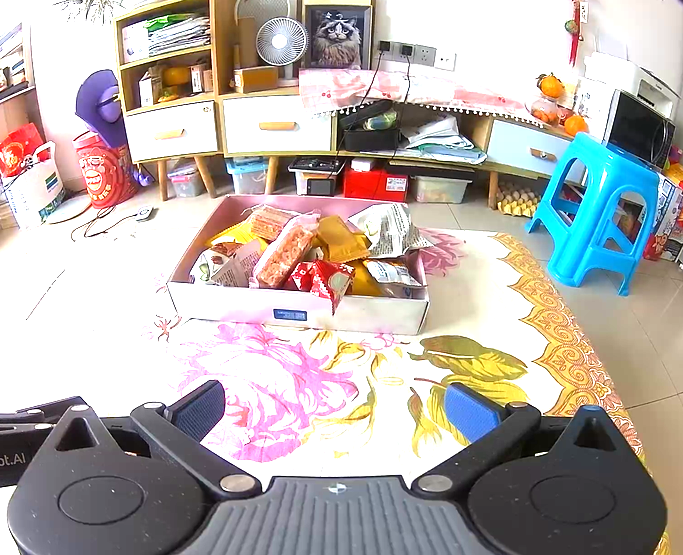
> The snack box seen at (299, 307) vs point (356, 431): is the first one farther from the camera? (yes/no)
yes
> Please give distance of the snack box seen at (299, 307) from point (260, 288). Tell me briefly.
Around 40 mm, point to point.
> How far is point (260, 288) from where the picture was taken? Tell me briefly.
Estimated at 300 mm.
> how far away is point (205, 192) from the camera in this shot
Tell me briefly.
Its depth is about 1281 mm.
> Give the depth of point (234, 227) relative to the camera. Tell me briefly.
Somewhere near 385 mm.
